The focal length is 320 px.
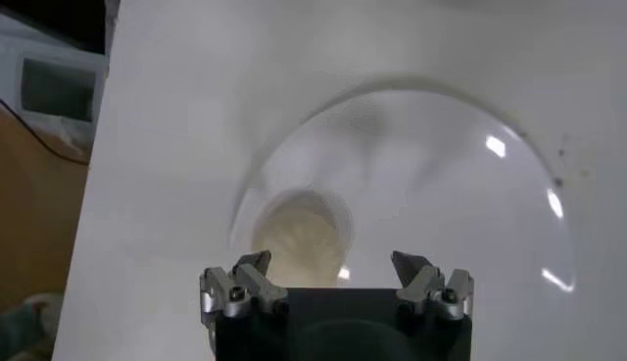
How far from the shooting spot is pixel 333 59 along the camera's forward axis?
0.305 m

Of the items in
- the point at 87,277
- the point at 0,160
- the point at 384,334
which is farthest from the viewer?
the point at 0,160

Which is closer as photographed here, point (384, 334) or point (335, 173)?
point (384, 334)

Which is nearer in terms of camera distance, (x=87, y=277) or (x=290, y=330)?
(x=290, y=330)

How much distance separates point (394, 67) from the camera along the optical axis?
30.8 cm

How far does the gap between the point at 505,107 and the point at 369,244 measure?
0.189m

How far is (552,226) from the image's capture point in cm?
30.7

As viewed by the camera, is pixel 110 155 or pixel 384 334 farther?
pixel 110 155

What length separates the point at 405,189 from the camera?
0.305m

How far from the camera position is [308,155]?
0.289 m

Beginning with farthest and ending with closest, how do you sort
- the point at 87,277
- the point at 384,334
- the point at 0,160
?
the point at 0,160 → the point at 87,277 → the point at 384,334

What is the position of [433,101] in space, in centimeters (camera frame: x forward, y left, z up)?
(30.0, -10.9, 7.5)

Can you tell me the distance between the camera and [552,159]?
316 millimetres

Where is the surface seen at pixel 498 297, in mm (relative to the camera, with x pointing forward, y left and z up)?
(310, -176, -113)

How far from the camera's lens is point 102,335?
0.967 feet

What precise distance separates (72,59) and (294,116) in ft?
2.437

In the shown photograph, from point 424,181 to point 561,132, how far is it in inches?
5.88

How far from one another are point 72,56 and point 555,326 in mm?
1014

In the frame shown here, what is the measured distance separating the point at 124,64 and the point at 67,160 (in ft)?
2.689

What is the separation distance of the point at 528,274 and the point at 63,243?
1.144 m

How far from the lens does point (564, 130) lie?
0.316m

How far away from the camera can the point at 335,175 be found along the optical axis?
298 millimetres

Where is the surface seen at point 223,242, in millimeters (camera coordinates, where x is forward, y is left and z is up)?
(300, 87, -57)
